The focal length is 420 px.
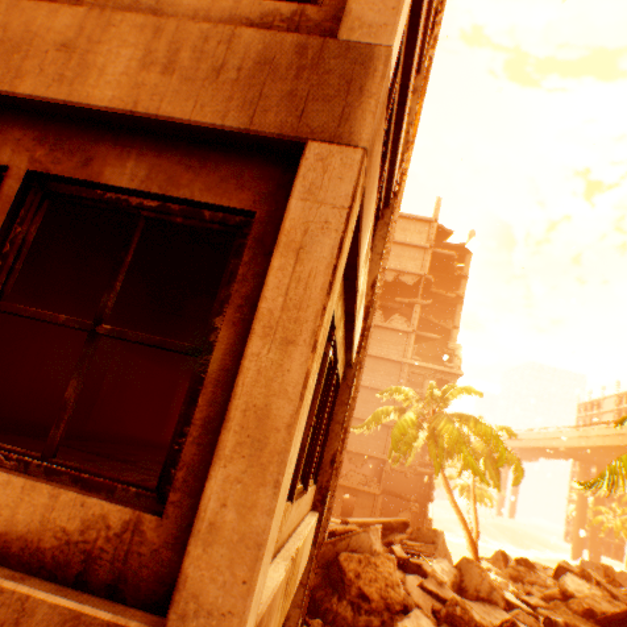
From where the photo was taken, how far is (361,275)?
401 centimetres

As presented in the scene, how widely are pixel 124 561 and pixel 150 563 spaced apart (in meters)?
0.12

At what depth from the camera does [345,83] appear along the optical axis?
2.38 m

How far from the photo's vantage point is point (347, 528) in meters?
13.7

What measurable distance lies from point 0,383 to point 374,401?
33360 mm

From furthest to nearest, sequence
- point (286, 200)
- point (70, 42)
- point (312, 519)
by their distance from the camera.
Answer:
point (312, 519) > point (70, 42) > point (286, 200)

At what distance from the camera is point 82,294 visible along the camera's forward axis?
793 centimetres

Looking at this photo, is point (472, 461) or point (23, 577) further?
point (472, 461)

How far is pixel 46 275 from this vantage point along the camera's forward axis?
7301 mm

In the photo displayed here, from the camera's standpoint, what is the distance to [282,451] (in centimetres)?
175

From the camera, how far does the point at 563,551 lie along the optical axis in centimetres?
7123

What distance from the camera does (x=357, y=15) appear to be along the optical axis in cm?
255

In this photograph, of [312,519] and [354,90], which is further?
[312,519]

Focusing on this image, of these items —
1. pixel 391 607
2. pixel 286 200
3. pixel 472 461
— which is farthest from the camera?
pixel 472 461

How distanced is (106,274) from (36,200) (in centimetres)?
412

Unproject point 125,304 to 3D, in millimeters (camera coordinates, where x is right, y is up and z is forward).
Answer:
(-3474, 119, 7873)

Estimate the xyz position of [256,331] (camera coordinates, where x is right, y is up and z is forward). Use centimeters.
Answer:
(-26, -9, 195)

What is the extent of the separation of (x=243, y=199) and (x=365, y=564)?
11.9m

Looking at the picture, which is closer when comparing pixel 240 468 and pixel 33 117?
pixel 240 468

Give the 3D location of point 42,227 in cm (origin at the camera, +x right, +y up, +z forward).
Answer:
(-322, 100, 517)

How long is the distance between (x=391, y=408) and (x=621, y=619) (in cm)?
1390

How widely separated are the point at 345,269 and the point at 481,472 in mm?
20165

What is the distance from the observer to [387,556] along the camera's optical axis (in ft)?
38.5
